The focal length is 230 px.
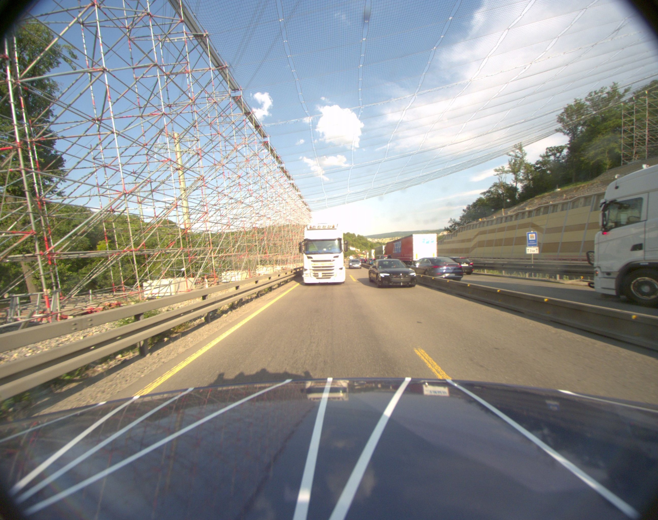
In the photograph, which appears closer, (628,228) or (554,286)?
(628,228)

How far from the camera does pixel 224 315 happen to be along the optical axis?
701cm

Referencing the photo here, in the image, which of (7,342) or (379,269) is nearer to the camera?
(7,342)

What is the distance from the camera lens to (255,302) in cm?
919

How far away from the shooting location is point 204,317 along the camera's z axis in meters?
5.22

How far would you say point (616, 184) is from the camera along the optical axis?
6.85m

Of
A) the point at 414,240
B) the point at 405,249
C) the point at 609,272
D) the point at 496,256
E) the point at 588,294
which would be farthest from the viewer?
the point at 496,256

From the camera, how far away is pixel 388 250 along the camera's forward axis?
37.0 m

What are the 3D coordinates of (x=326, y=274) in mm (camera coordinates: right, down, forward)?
(-236, 645, 13068)

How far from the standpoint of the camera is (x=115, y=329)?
11.0 feet

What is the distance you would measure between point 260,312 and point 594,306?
33.2 ft

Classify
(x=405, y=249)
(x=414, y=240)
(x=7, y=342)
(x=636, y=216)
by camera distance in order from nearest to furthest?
(x=7, y=342), (x=636, y=216), (x=414, y=240), (x=405, y=249)

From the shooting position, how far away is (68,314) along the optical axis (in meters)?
6.74

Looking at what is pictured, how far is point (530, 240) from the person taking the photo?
14.2 m

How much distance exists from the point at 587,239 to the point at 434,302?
6564 cm

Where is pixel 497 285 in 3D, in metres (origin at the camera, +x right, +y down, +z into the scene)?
(8.77, 1.18, 12.11)

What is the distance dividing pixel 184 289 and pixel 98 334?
397 inches

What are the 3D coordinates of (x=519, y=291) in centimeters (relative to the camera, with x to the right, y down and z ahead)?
(817, 124, 1000)

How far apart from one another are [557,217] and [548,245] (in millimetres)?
6710

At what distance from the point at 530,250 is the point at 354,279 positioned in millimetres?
11179

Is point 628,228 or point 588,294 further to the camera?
point 588,294

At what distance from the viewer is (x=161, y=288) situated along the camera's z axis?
11.3 meters

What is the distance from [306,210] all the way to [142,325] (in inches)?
2215
